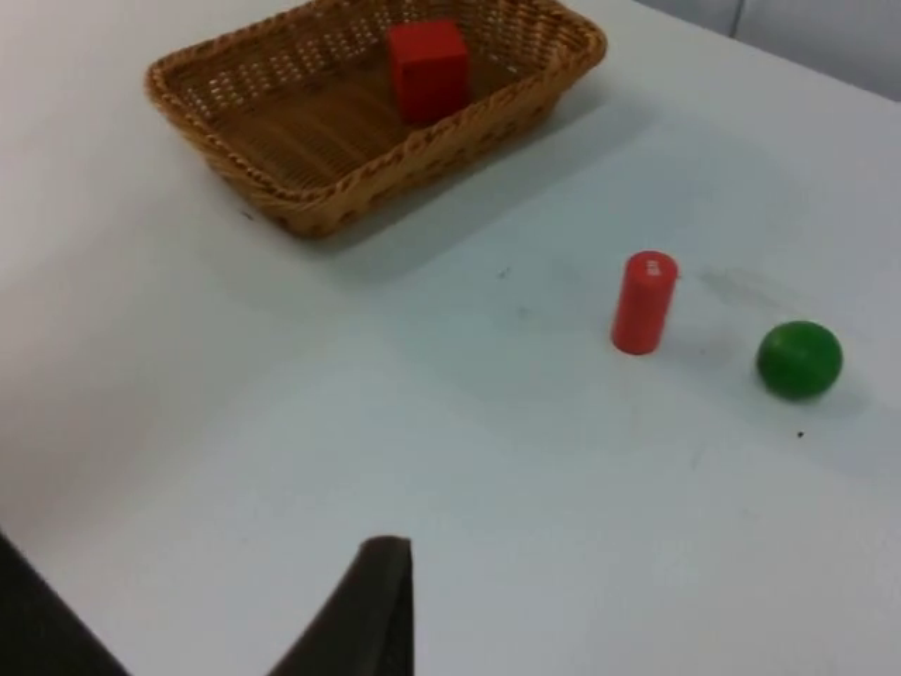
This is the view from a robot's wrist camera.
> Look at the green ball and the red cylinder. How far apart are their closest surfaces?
51 mm
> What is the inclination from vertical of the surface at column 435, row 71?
1°
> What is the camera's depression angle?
48°
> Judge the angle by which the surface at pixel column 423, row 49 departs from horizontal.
3°
